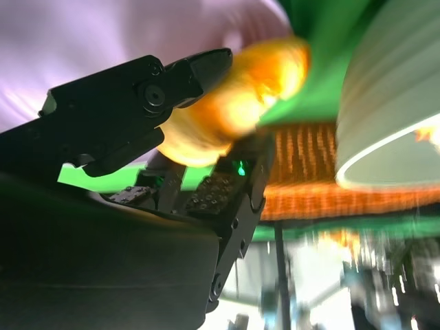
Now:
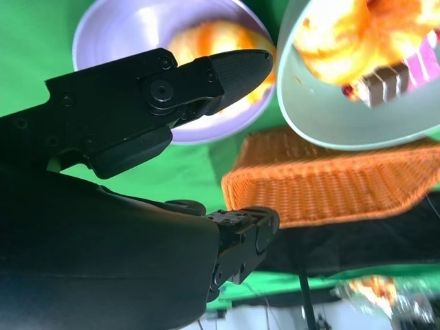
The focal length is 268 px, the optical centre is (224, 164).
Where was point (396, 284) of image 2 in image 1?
[360, 236]
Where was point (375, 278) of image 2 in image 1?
[343, 230]
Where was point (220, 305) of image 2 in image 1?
hidden
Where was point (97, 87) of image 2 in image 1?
on the gripper
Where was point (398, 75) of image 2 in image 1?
out of view
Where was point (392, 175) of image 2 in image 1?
hidden
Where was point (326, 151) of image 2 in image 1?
hidden
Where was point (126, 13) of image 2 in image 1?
out of view
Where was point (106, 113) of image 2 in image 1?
on the gripper
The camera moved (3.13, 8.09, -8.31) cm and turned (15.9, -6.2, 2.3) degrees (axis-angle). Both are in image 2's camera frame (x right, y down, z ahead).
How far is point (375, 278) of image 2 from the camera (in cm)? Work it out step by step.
Match in image 1: (343, 230)
Lens distortion: small
Without the rotation = (343, 230) rotated by (-15.9, 6.2, -2.3) degrees = (402, 318)
Parallax in y = 318 - 278 = 40 px
Pixels from centre = 318 - 164 = 154 px
Depth = (focal length * move down - pixels from centre * move ahead) / parallax = (268 * 8.09 - 154 * (-8.31)) / 40 = (2168.12 - (-1279.74)) / 40 = 3447.86 / 40 = 86.2 cm
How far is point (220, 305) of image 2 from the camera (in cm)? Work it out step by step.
Match in image 1: hidden, so can't triangulate
Depth ≈ 129.9 cm
